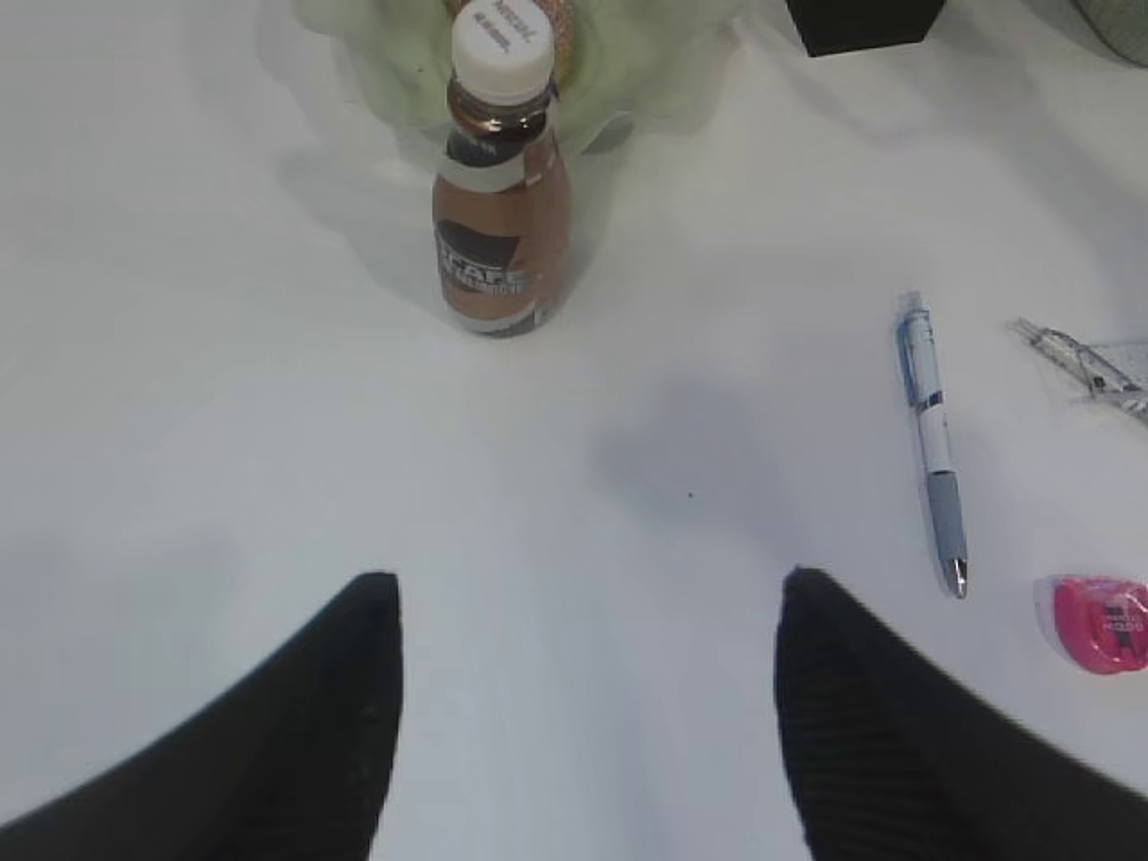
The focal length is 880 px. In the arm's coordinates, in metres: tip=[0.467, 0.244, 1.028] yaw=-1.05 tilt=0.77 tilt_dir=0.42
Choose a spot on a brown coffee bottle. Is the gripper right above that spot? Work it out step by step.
Brown coffee bottle: pixel (499, 187)
Going straight down, the gripper lands at: (519, 724)
Error right in the picture ≈ -0.018 m
Error up in the picture ≈ 0.176 m
Picture right, in the arm's axes = (cos(yaw), sin(yaw)) = (cos(-1.05), sin(-1.05)) = (0.498, -0.867)
Picture up, in the arm's axes = (-sin(yaw), cos(yaw)) = (0.867, 0.498)
Move = error right * picture right + error up * picture up = -0.018 * (0.498, -0.867) + 0.176 * (0.867, 0.498) = (0.144, 0.103) m
Goal = tip + move = (0.467, 0.244) + (0.144, 0.103) = (0.611, 0.347) m
Distance to move = sqrt(0.144^2 + 0.103^2) = 0.177 m
Lined up (within 0.02 m)? 0.177 >= 0.02, so no
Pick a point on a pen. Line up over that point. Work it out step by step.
Pen: pixel (919, 350)
Going straight down, the gripper lands at: (519, 724)
Error right in the picture ≈ 0.184 m
Error up in the picture ≈ 0.170 m
Picture right, in the arm's axes = (cos(yaw), sin(yaw)) = (cos(-1.05), sin(-1.05)) = (0.498, -0.867)
Picture up, in the arm's axes = (-sin(yaw), cos(yaw)) = (0.867, 0.498)
Move = error right * picture right + error up * picture up = 0.184 * (0.498, -0.867) + 0.170 * (0.867, 0.498) = (0.239, -0.075) m
Goal = tip + move = (0.467, 0.244) + (0.239, -0.075) = (0.706, 0.169) m
Distance to move = sqrt(0.239^2 + (-0.075)^2) = 0.250 m
Already lined up (within 0.02 m)? 0.250 >= 0.02, so no
